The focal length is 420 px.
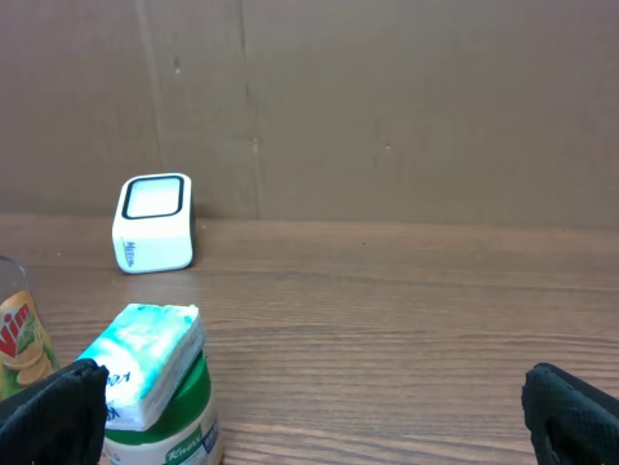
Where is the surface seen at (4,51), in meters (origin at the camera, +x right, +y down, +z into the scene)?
(-0.442, -0.263, 0.617)

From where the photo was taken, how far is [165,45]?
572mm

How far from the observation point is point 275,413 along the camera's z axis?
1.043 feet

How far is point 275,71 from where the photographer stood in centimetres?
56.3

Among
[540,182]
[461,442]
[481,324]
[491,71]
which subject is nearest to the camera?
[461,442]

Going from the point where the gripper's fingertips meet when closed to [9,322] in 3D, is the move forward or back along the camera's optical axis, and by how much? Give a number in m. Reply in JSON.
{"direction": "forward", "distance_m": 0.176}

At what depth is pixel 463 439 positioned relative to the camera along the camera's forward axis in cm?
28.8

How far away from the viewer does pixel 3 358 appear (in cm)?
27.1

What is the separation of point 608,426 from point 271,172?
583 mm

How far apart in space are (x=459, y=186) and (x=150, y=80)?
1.524 ft

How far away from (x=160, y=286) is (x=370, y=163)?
1.061ft

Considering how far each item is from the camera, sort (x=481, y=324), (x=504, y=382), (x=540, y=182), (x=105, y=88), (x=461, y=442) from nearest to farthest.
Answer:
(x=461, y=442) < (x=504, y=382) < (x=481, y=324) < (x=540, y=182) < (x=105, y=88)

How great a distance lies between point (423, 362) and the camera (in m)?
0.359

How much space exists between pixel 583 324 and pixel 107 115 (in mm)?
669

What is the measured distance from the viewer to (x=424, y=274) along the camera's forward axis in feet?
1.596

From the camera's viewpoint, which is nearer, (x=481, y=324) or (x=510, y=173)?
(x=481, y=324)

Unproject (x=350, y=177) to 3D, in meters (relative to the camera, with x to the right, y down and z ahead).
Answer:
(0.060, -0.080, 0.610)

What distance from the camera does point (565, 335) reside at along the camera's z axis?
0.379 metres

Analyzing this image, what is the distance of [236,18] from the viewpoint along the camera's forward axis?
542 millimetres

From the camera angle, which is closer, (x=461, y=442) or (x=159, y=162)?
(x=461, y=442)

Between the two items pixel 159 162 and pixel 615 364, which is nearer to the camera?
pixel 615 364

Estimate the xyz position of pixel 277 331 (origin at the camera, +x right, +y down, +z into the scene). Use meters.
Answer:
(-0.030, 0.095, 0.406)

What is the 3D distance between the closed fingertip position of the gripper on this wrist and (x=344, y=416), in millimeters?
241

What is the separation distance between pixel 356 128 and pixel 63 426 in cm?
54.2

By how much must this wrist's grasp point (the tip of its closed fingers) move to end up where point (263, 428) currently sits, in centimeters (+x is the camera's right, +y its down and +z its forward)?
(-3.7, 10.8, 21.2)

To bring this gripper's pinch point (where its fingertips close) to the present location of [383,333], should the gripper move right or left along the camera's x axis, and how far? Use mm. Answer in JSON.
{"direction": "right", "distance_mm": 68}
